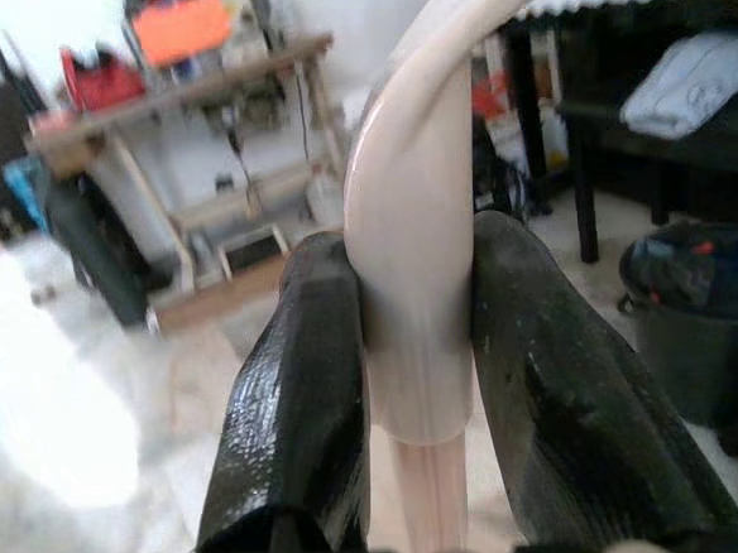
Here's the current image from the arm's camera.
**Which of point (x=118, y=527) and point (x=731, y=78) is at the greater distance from the camera? Reply in plain English.**
Point (x=118, y=527) is further.

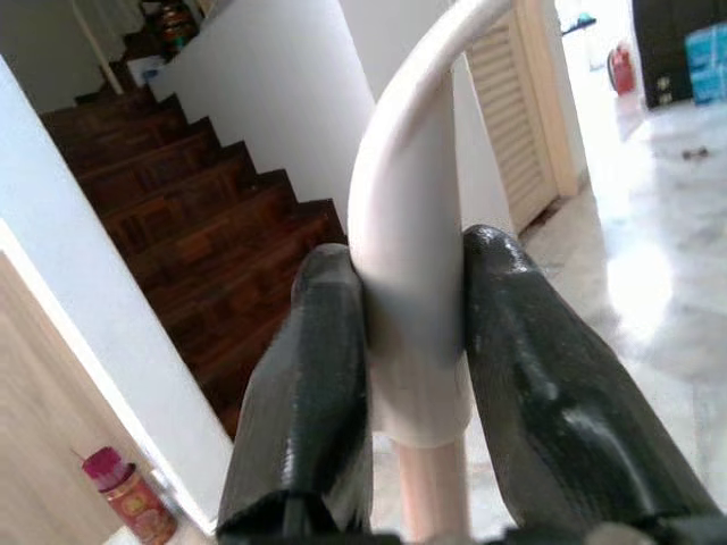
**Which of point (x=435, y=450) and point (x=381, y=231) is at the greater distance from the camera? Reply in plain English.**
Point (x=435, y=450) is further.

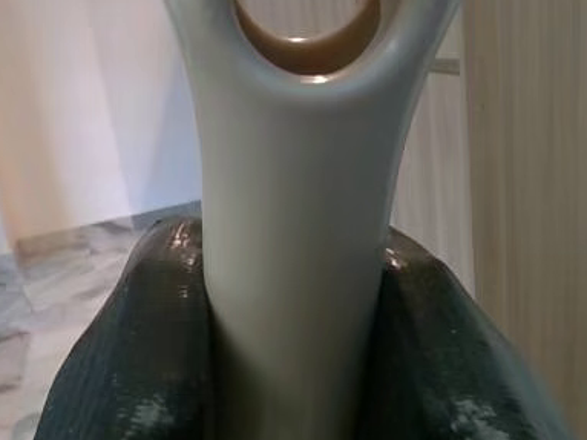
**Which of point (x=242, y=288) and point (x=541, y=9) is at the greater distance from the camera? Reply in plain English.**
Point (x=541, y=9) is further.

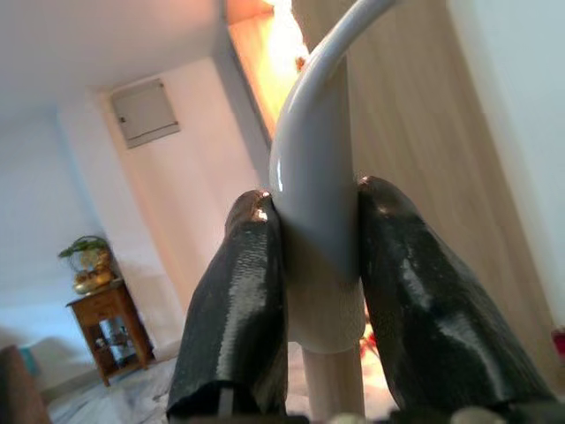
**Which of point (x=345, y=370) and point (x=484, y=31) is at the greater distance from the camera? Reply in plain English.**
Point (x=484, y=31) is further.

